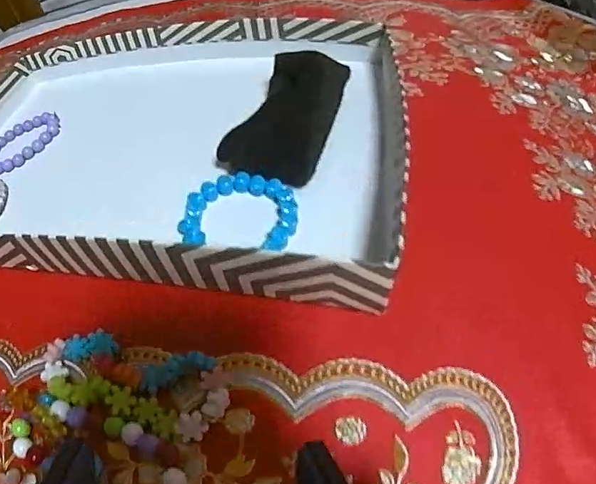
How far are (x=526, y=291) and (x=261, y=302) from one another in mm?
131

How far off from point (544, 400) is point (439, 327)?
0.059 m

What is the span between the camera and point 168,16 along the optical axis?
0.436 meters

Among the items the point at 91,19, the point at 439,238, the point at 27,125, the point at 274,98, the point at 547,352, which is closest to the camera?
the point at 547,352

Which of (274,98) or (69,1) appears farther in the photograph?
(69,1)

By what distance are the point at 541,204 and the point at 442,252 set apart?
0.084m

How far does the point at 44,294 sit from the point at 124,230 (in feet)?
0.184

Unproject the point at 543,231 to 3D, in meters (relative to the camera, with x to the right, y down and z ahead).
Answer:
(0.140, -0.013, 0.220)

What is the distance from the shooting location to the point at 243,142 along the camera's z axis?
0.764 ft

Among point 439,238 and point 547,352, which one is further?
point 439,238

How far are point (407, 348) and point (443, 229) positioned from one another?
0.234ft

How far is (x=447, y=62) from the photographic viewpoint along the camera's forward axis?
0.334 metres

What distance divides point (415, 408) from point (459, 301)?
0.185 ft

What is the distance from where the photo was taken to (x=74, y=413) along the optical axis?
0.152m

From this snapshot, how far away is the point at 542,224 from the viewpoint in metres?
0.223

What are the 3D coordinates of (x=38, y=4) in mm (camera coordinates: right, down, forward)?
(-648, -716, 939)

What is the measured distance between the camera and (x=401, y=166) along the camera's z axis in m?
0.202

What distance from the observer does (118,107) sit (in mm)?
306

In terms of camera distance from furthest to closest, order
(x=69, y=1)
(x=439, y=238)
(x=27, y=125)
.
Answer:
(x=69, y=1), (x=27, y=125), (x=439, y=238)

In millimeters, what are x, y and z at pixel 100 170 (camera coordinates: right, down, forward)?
(-123, -51, 259)

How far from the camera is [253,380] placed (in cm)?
17.0

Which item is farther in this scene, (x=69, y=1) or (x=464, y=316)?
(x=69, y=1)

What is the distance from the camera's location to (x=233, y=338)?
18.3 cm
